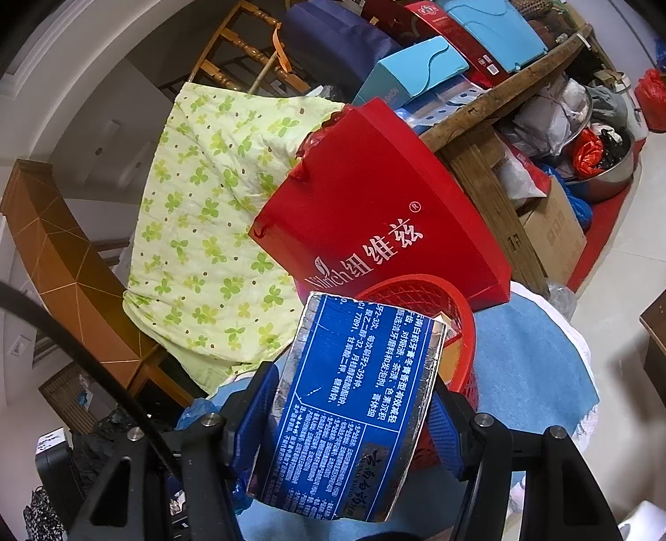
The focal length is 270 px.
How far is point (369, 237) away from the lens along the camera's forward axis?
34.5 centimetres

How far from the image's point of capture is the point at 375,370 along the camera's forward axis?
9.5cm

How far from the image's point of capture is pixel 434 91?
1.626 ft

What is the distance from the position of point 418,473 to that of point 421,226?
0.972 ft

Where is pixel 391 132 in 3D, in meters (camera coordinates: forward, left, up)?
(0.278, -0.065, 0.161)

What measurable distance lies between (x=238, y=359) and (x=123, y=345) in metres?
0.653

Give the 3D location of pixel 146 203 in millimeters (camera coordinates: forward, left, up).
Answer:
(1179, 1003, 384)

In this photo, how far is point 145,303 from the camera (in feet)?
3.923

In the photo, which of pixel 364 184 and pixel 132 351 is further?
pixel 132 351

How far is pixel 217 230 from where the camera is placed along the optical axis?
119.9 cm

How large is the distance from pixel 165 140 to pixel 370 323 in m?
1.584

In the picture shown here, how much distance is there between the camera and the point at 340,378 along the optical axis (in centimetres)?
9.4

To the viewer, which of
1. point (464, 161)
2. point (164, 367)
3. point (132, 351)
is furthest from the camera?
point (164, 367)

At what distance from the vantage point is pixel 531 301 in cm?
30.4

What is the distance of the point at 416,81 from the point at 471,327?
510 millimetres

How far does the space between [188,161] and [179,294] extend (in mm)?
673

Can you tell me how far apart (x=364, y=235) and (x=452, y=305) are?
147 mm

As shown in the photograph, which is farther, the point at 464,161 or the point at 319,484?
the point at 464,161

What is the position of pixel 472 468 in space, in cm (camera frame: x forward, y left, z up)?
(5.4, -4.0, -5.6)

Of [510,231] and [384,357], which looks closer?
[384,357]

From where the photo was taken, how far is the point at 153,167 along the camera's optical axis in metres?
1.159

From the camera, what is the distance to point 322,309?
0.109 m

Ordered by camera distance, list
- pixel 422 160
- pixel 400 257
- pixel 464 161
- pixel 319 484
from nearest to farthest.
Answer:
pixel 319 484, pixel 422 160, pixel 400 257, pixel 464 161
